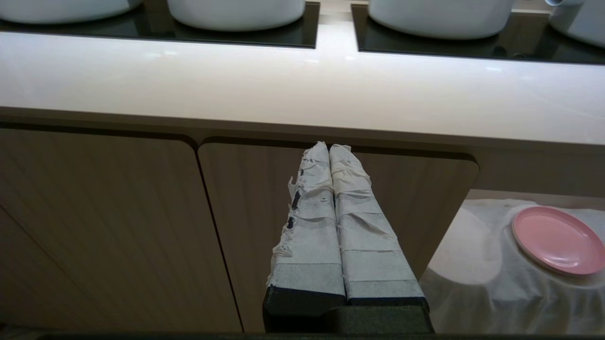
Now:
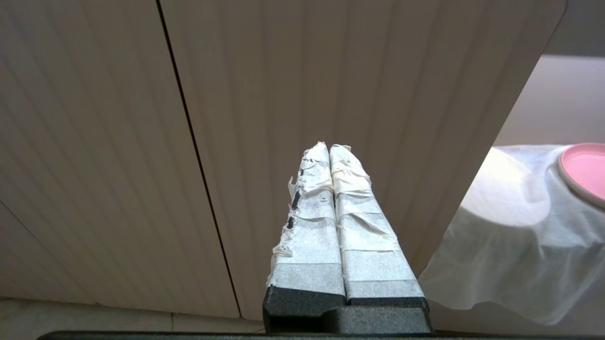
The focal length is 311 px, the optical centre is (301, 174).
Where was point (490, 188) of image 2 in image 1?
[455, 247]
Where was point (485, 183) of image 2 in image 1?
[451, 243]
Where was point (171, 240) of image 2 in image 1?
[192, 292]
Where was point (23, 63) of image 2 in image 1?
[94, 185]
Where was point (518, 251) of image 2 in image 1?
[474, 303]
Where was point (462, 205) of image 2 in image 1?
[429, 265]
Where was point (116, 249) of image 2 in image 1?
[145, 297]
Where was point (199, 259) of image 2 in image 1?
[214, 306]
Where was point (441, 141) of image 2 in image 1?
[403, 237]
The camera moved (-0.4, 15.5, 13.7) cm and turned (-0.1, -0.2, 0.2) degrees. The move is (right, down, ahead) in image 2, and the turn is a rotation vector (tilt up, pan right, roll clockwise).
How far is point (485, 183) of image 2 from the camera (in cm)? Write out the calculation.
In image 1: (451, 243)
Lens distortion: small
Without the rotation = (451, 243) rotated by (0.1, 0.2, -0.2) degrees = (453, 242)
Disparity in y = 242 - 183 = 59 px
Pixels from centre = 242 - 174 = 68 px
Depth = (focal length * move down - pixels from centre * move ahead) / disparity = (311 * 15.5 - 68 * 13.7) / 59 = (4820.5 - 931.6) / 59 = 3888.9 / 59 = 65.9 cm
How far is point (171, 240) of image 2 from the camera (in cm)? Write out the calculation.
In image 1: (192, 292)
Lens distortion: small
Without the rotation = (192, 292) rotated by (0.1, 0.2, -0.2) degrees = (194, 292)
Disparity in y = 292 - 240 = 52 px
Pixels from centre = 292 - 174 = 118 px
Depth = (focal length * move down - pixels from centre * move ahead) / disparity = (311 * 15.5 - 118 * 13.7) / 52 = (4820.5 - 1616.6) / 52 = 3203.9 / 52 = 61.6 cm
